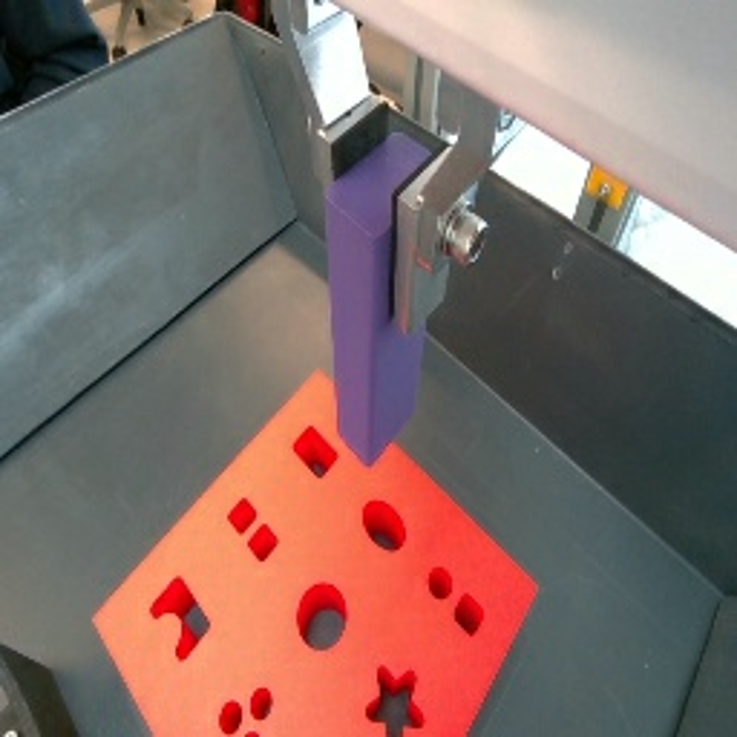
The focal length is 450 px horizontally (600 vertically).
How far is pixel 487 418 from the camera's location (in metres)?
0.452

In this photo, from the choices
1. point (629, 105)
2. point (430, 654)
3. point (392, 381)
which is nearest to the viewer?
point (629, 105)

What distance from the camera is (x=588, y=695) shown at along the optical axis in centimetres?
33.8

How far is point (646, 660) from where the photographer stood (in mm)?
349

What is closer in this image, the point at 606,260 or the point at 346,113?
the point at 346,113

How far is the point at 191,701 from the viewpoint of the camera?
293 mm

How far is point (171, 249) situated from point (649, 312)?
475mm

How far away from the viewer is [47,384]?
1.470 feet

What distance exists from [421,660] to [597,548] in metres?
0.190

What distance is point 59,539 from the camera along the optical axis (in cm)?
39.4

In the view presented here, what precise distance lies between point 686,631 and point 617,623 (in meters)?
0.054

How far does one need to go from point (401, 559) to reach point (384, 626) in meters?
0.038

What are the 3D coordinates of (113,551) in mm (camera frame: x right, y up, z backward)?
(-216, -120, -390)

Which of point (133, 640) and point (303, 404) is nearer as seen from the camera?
point (133, 640)

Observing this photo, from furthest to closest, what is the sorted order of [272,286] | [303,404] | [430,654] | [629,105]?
[272,286]
[303,404]
[430,654]
[629,105]

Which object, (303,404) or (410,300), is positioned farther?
(303,404)

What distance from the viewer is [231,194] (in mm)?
549

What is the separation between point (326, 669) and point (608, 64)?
30.8cm

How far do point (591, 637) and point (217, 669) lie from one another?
288 mm

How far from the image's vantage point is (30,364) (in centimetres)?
44.1

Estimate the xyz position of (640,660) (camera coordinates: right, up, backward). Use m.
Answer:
(0.220, -0.172, -0.349)

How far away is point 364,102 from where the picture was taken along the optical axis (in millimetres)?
132

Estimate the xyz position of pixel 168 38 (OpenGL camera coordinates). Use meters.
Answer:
(-0.225, 0.290, -0.522)
